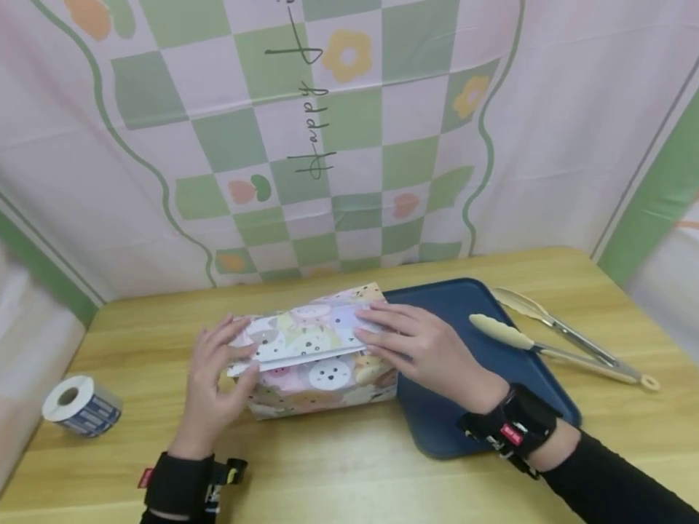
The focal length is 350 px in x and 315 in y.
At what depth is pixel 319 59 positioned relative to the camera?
16.15 inches

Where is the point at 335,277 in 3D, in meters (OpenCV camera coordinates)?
(-0.032, 0.038, 0.750)

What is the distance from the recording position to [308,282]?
0.740 metres

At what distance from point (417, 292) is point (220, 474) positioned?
1.488 ft

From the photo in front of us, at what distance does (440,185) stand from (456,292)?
0.220 metres

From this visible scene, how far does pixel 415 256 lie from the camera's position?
0.731m

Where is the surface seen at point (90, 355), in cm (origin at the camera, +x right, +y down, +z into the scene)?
(-47.3, 19.2, 59.4)

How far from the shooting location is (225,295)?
2.384 feet

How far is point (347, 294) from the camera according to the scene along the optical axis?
1.556 ft

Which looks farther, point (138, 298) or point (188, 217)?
point (138, 298)

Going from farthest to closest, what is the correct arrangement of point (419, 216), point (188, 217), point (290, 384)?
point (419, 216) > point (188, 217) > point (290, 384)

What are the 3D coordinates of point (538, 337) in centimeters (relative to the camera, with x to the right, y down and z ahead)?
(29.3, 13.0, 57.6)

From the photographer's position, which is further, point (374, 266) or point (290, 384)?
point (374, 266)

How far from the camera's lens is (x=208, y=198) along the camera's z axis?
53.1 centimetres

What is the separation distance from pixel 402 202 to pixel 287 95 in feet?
0.869

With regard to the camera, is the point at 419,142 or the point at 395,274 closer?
the point at 419,142

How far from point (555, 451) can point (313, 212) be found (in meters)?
0.462

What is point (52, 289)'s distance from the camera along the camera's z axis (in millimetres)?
567

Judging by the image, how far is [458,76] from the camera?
0.452 meters

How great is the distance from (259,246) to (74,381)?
0.366m

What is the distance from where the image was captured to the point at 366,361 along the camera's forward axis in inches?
16.55

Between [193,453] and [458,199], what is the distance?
571mm

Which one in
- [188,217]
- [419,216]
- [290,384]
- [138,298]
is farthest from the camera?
[138,298]
